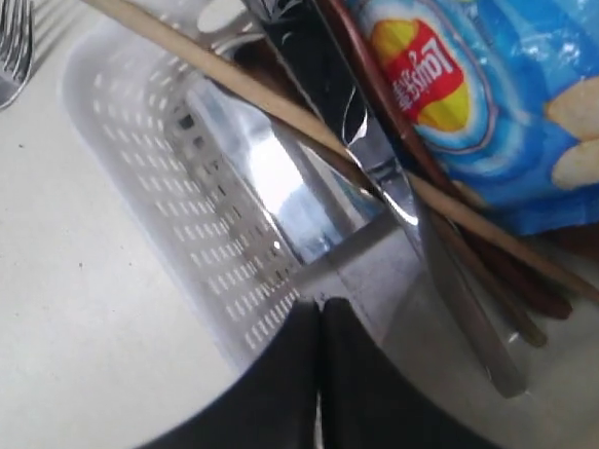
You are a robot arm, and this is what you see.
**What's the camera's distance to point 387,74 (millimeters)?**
about 165 mm

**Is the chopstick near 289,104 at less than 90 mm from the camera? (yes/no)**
no

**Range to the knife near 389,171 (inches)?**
about 6 in

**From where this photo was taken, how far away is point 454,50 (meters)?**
about 0.13 m

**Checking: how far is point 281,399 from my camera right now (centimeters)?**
about 7 cm

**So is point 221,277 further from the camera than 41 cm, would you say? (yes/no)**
no

